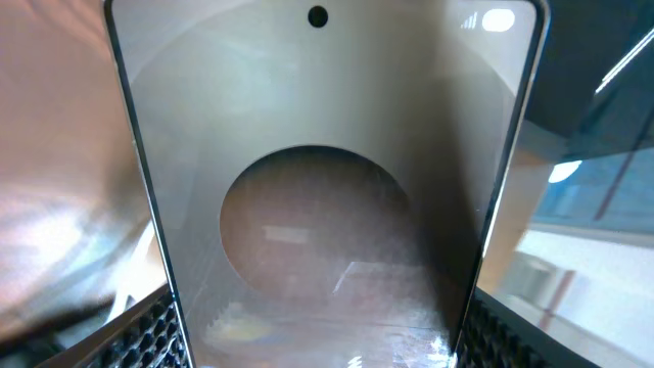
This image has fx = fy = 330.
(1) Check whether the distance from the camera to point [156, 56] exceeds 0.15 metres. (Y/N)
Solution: N.
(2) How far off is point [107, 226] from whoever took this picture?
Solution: 0.497 metres.
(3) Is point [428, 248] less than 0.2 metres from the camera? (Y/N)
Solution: Y.
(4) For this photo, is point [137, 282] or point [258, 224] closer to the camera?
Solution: Point [258, 224].
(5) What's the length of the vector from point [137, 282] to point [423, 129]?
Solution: 0.771 metres.
